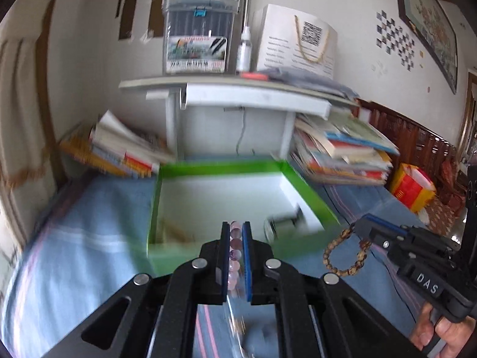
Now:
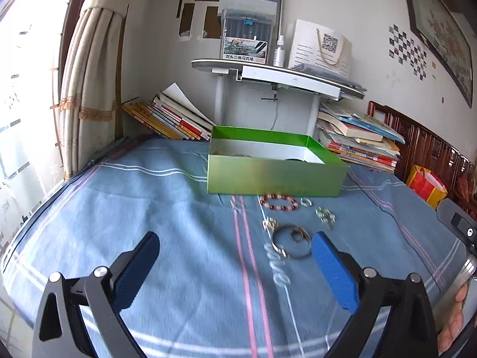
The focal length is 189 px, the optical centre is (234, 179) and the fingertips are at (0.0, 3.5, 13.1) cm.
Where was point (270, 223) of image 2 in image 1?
[240, 326]
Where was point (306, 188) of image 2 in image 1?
[285, 255]
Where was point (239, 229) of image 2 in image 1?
[202, 332]
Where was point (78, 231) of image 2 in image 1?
[47, 336]
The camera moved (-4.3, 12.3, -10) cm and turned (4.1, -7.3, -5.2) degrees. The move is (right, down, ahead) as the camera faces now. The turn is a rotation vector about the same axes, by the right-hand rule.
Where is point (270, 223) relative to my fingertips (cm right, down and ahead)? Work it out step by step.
Match in image 1: (240, 326)
Lens distortion: too large to triangulate
Depth by eye ≈ 27.1 cm
Right of the camera ≈ 5.4 cm
Down from the camera ≈ 6.5 cm
From the fingertips = (right, down, depth) − fingertips = (5.4, 6.5, 27.1) − (0.0, 3.5, 13.1) = (5.4, 3.0, 14.0) cm
Is that point where the fingertips would close? no
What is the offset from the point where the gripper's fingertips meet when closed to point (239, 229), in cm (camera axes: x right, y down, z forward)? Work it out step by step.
Match in image 1: (202, 332)
Lens distortion: too large to triangulate
Depth by eye ≈ 26.0 cm
Right of the camera = (x − centre x) × depth / focal length = (239 − 234) × 26.0 / 189 = 0.7 cm
Down from the camera = (y − centre y) × depth / focal length = (229 − 179) × 26.0 / 189 = 6.9 cm
From the fingertips = (right, down, depth) − fingertips = (0.7, 6.9, 26.0) − (0.0, 3.5, 13.1) = (0.7, 3.4, 12.9) cm
Is that point where the fingertips would close? no
